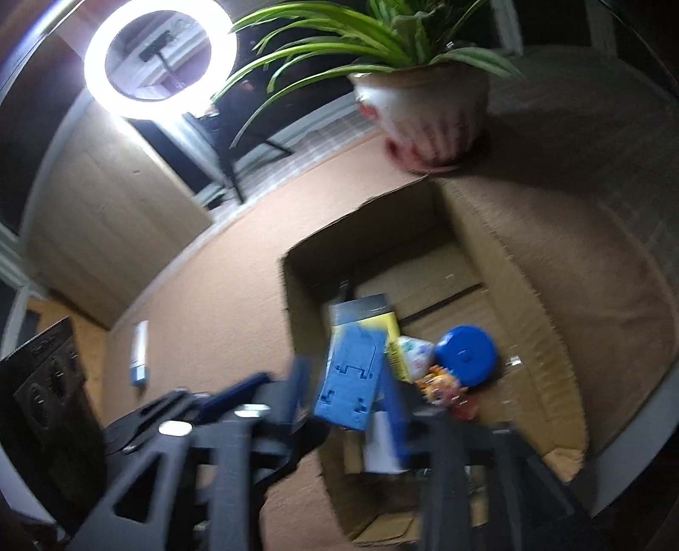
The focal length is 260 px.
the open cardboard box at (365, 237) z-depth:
0.253 m
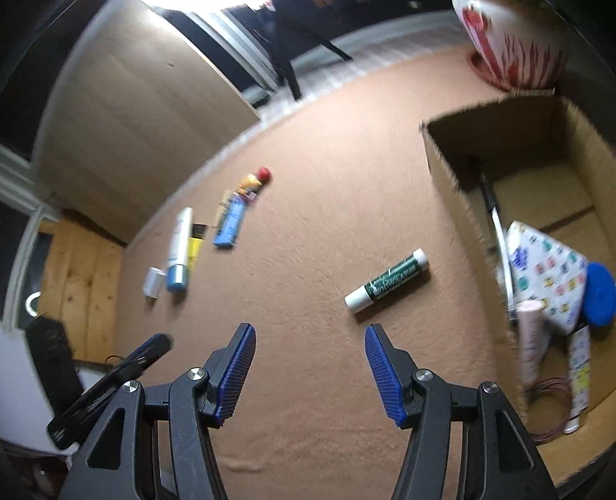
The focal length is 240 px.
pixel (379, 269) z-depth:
0.189 m
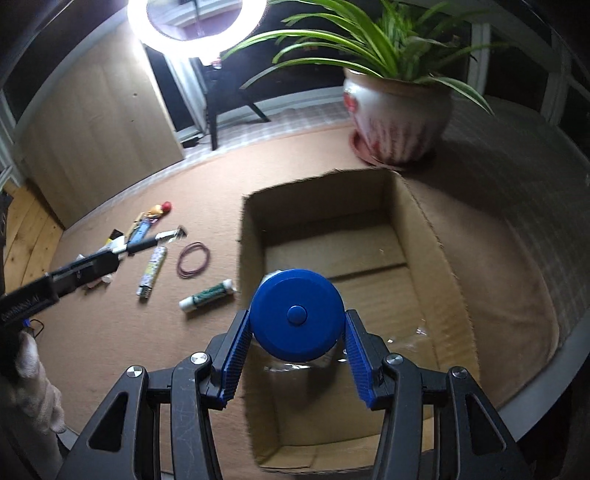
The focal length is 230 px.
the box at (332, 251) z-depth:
0.249 m
